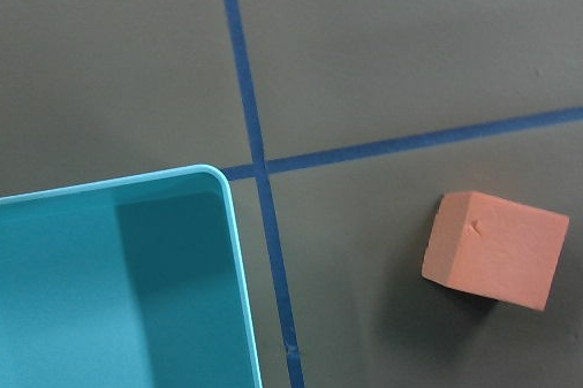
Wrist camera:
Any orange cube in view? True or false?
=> True
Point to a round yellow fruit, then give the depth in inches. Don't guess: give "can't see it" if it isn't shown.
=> can't see it
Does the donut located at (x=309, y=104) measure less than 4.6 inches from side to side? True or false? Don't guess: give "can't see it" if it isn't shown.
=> can't see it
